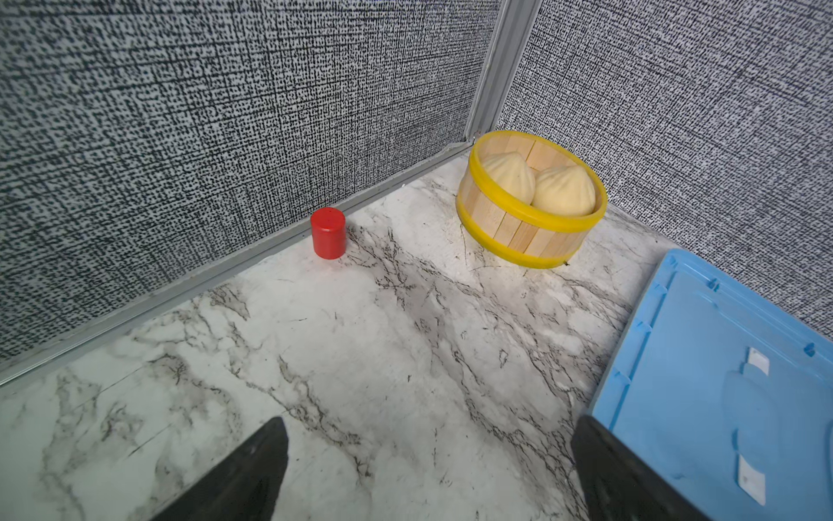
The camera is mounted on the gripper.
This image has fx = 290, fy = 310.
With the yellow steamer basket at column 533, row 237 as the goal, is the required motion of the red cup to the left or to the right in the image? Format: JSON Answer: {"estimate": "right"}
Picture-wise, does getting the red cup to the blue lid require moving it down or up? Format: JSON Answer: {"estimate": "down"}
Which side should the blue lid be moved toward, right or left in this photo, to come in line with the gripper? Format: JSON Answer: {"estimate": "left"}
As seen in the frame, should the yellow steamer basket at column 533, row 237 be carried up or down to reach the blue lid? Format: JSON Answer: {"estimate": "down"}
